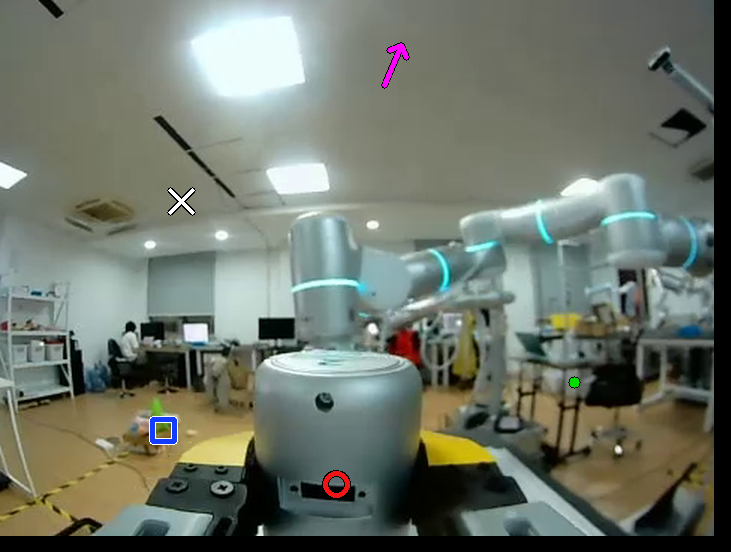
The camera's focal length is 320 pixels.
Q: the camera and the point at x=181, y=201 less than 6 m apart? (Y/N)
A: Y
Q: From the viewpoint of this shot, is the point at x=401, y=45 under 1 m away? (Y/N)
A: N
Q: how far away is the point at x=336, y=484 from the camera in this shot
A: ~0.07 m
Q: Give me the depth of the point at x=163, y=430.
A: ~1.98 m
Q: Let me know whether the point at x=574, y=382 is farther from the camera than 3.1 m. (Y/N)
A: N
